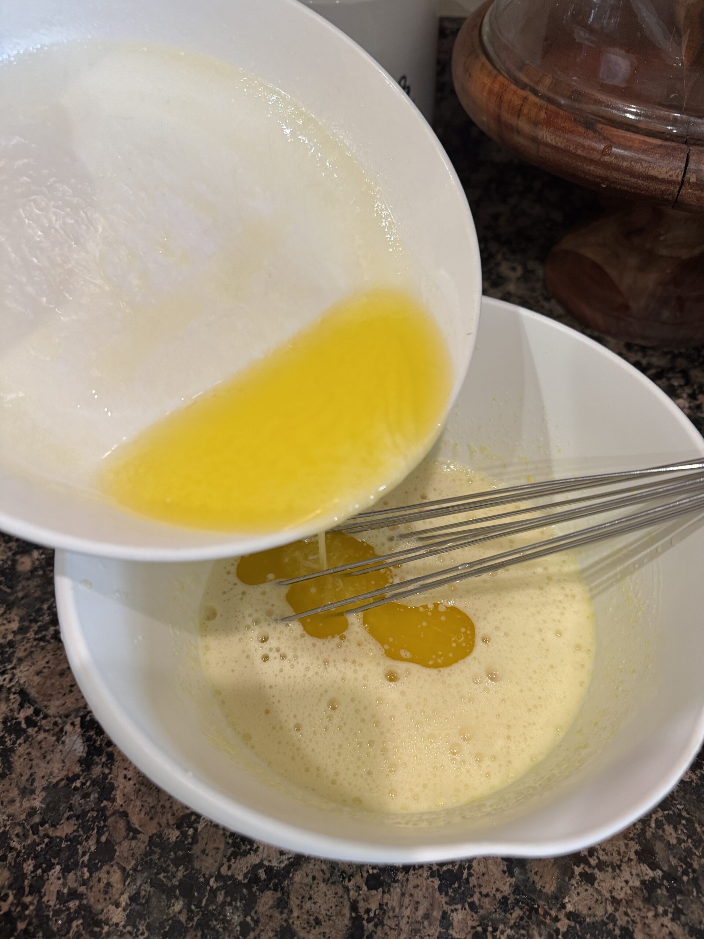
| approx. length of the yellow melted butter at <299, 424> | 0.130 m |
